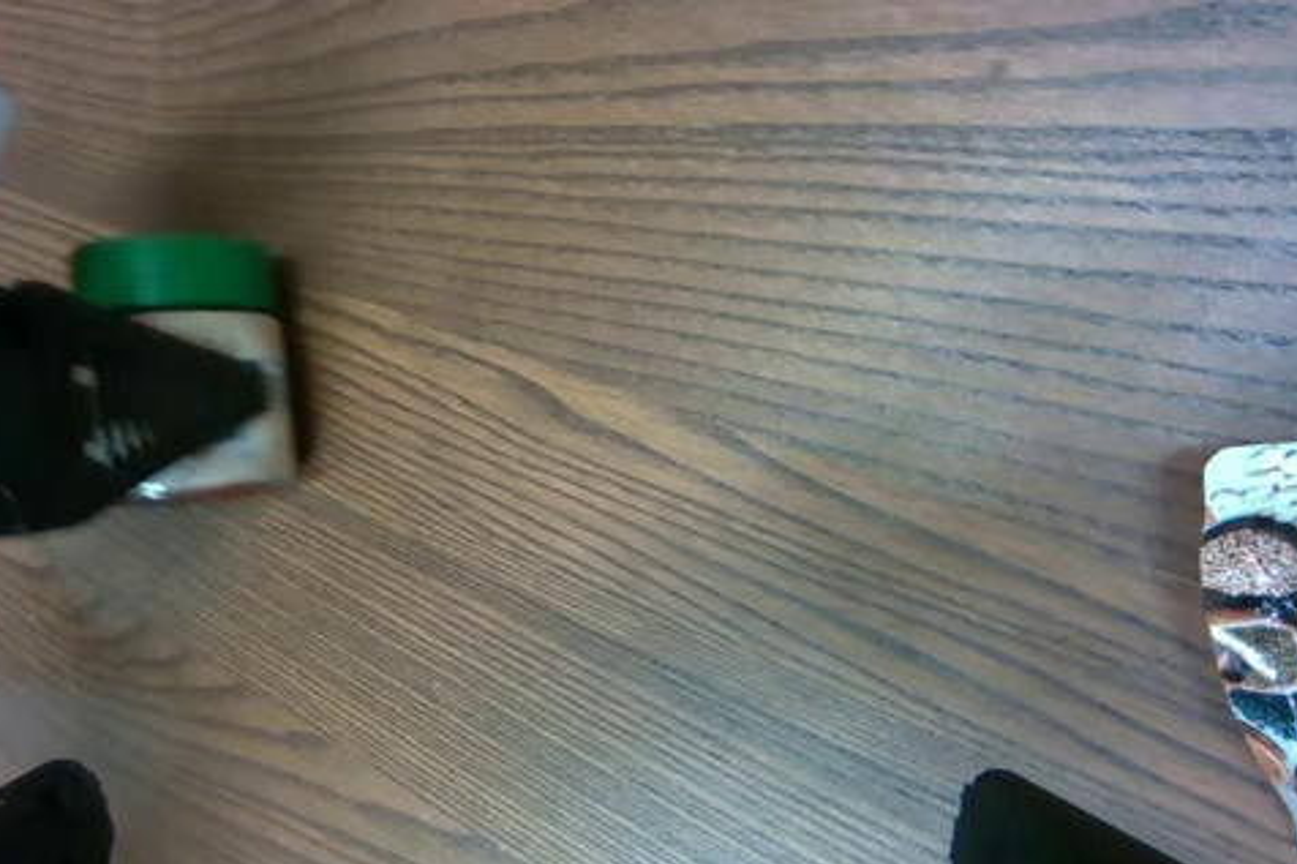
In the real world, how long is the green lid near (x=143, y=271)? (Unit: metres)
around 0.065 metres
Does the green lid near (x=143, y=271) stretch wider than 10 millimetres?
yep
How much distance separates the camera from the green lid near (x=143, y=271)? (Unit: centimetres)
around 28.7 centimetres
